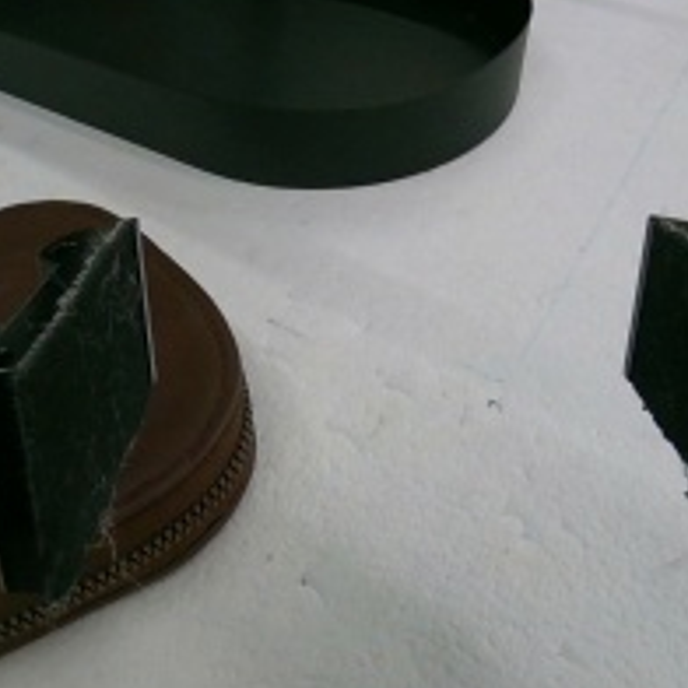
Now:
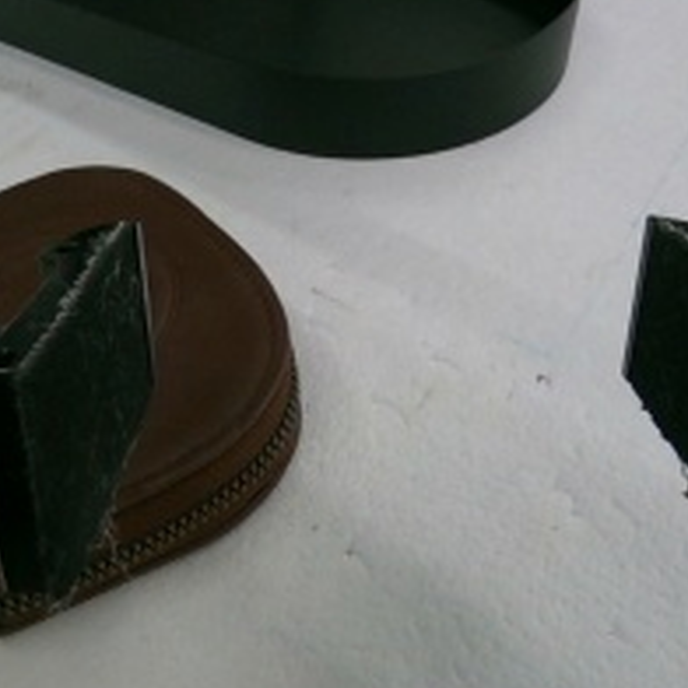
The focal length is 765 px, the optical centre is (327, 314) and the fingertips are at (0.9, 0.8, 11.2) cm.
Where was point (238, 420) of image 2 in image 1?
[191, 452]
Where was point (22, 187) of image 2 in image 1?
out of view
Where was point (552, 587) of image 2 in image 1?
[503, 611]
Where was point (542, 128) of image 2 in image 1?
[493, 155]
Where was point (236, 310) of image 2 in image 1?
[191, 340]
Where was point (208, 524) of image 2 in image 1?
[161, 558]
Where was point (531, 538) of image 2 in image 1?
[482, 563]
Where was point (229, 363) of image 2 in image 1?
[184, 393]
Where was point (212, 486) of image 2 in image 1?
[165, 519]
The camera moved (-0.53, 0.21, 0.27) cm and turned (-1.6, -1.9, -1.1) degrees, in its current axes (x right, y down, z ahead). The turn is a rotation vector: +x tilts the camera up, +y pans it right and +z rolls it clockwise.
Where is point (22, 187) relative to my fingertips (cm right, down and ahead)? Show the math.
Match in image 1: out of view, so can't triangulate
Depth ≈ 19.9 cm
Right of the camera = (x − centre x) × depth ÷ focal length = (22 − 327) × 19.9 ÷ 765 = -7.9 cm
Down from the camera = (y − centre y) × depth ÷ focal length = (187 − 314) × 19.9 ÷ 765 = -3.3 cm
Offset = (right, down, depth) − fingertips = (-7.9, -3.3, 19.9) − (0.9, 0.8, 11.2) = (-8.8, -4.1, 8.7) cm
Between the fingers? no
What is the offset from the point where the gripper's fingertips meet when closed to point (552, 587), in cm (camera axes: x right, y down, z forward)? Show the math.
Match in image 1: (503, 611)
Lens distortion: small
Without the rotation = (503, 611) rotated by (1.6, 1.9, 1.1) degrees = (522, 592)
Disparity in x = 522 − 552 = -30 px
Pixels from centre = 522 − 327 = 195 px
Depth = (focal length × move right − pixels from centre × move ahead) ÷ disparity = (765 × (-0.53) − 195 × 0.27) ÷ (-30) = (-405.45 − 52.65) ÷ (-30) = -458.1 ÷ (-30) = 15.3 cm
Right of the camera = (x − centre x) × depth ÷ focal length = (552 − 327) × 15.3 ÷ 765 = 4.5 cm
Down from the camera = (y − centre y) × depth ÷ focal length = (587 − 314) × 15.3 ÷ 765 = 5.5 cm
Offset = (right, down, depth) − fingertips = (4.5, 5.5, 15.3) − (0.9, 0.8, 11.2) = (3.6, 4.7, 4.1) cm
Between the fingers? no
